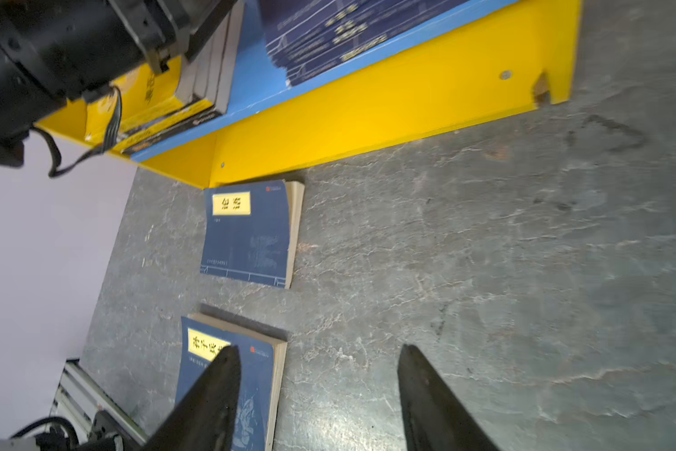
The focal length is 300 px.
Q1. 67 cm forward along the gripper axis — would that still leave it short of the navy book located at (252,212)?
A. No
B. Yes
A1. A.

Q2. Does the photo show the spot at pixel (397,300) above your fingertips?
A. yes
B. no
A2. A.

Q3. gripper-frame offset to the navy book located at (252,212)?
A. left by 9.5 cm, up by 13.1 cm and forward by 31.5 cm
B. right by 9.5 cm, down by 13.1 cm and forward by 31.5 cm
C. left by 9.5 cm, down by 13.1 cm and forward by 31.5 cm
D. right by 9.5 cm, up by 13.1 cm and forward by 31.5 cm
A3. C.

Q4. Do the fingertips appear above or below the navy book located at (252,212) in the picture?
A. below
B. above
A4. A.

